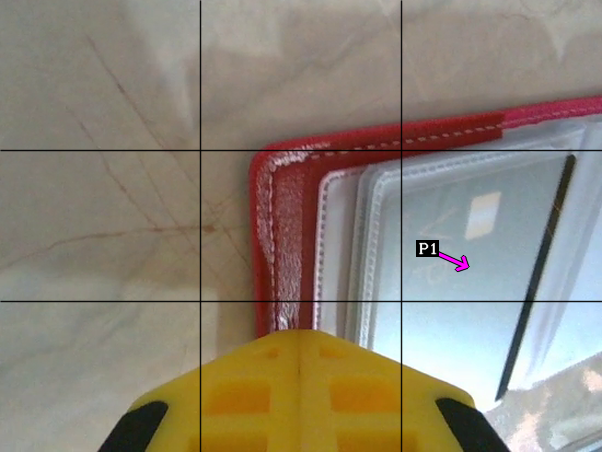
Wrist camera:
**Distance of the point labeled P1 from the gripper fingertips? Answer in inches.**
The gap is 1.8 inches.

